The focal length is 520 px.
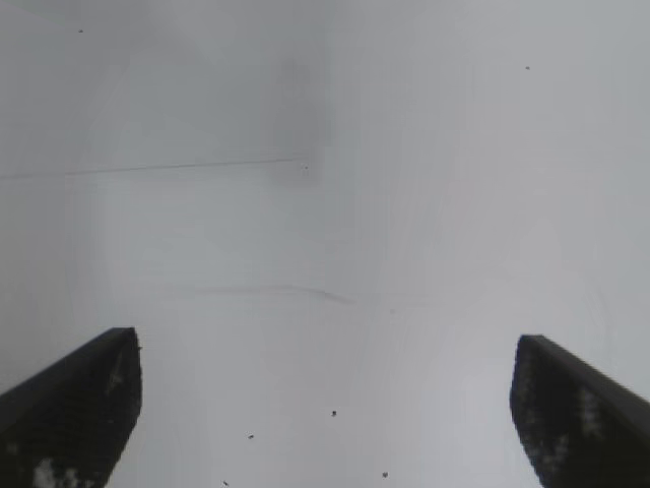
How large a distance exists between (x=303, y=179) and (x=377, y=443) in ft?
0.496

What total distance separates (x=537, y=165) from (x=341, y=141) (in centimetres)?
10.7

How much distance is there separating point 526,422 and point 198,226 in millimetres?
212

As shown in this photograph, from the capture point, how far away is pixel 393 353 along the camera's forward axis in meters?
0.287

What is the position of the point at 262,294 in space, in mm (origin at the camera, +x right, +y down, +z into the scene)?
(-36, 34, 288)

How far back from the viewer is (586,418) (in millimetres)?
93

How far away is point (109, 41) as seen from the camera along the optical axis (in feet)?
0.937

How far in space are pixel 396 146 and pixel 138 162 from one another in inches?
5.57

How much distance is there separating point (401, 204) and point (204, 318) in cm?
12.5

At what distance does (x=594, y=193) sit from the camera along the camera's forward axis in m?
0.283

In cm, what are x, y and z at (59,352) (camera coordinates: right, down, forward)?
(-14.9, 6.6, 29.1)

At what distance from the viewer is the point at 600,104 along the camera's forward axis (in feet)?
0.925

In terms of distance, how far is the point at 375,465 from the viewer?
289mm

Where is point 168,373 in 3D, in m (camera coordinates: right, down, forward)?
(-0.089, 0.078, 0.290)

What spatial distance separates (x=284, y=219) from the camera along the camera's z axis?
0.286 meters

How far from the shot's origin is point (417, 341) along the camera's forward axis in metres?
0.286

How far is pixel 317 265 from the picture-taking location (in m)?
0.287

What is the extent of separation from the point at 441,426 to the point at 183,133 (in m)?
0.214
